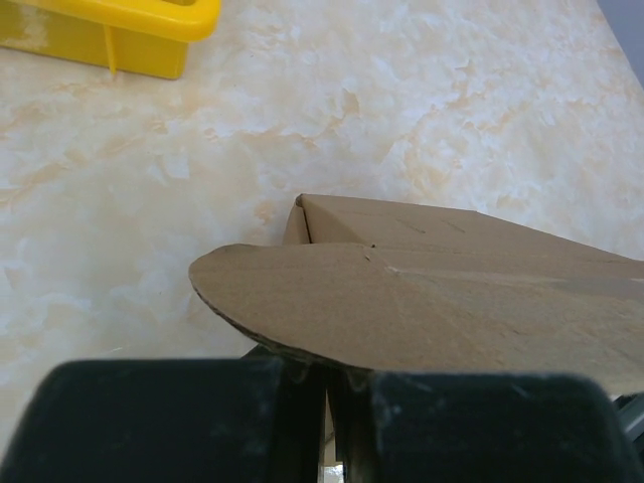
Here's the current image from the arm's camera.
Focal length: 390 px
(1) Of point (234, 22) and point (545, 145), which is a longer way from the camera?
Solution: point (545, 145)
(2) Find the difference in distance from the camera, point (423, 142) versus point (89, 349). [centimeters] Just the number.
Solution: 12.3
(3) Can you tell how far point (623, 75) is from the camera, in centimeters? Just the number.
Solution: 46.8
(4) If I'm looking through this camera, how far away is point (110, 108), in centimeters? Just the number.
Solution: 21.8
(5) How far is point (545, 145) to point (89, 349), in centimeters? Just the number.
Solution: 39.3
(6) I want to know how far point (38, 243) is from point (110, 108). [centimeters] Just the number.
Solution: 8.3
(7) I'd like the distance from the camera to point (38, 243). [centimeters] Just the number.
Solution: 18.6
